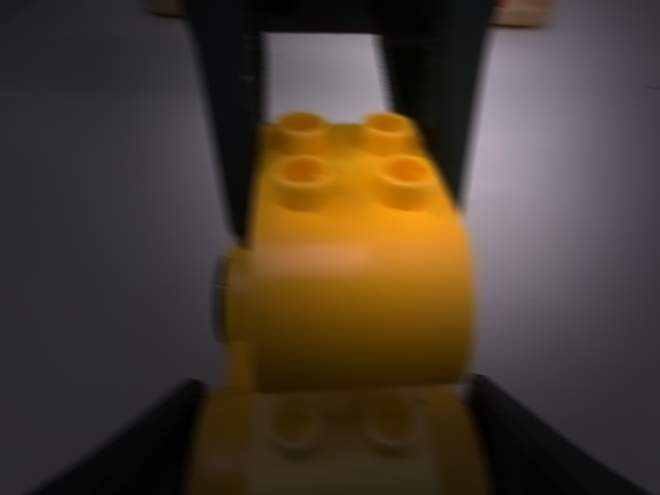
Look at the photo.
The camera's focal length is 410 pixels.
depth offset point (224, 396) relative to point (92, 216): -0.09 m
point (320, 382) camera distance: 0.06 m
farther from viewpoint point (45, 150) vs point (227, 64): point (45, 150)
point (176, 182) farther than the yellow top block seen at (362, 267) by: 0.13 m
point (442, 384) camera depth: 0.06 m
